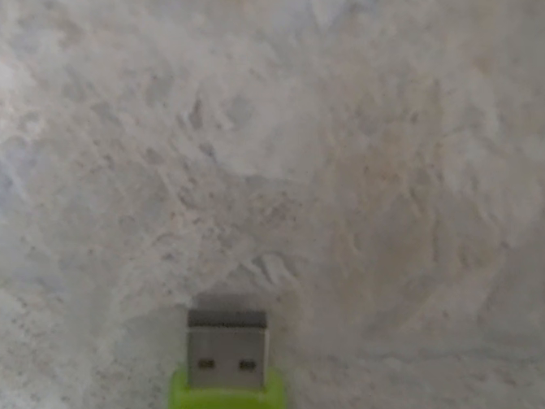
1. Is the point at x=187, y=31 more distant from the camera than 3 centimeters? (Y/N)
Y
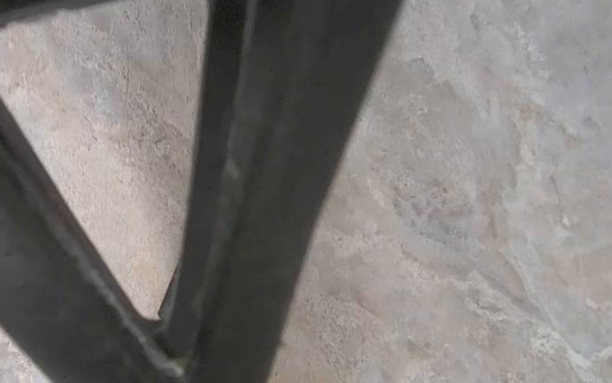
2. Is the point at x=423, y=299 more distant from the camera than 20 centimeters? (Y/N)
Y
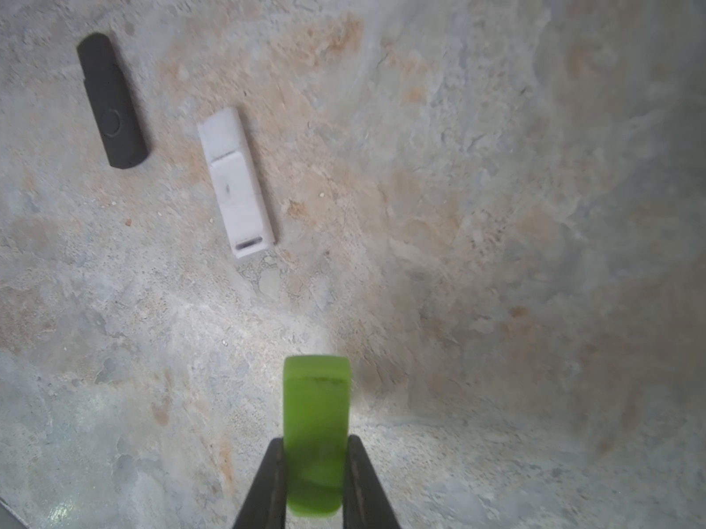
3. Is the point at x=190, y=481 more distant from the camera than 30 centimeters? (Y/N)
N
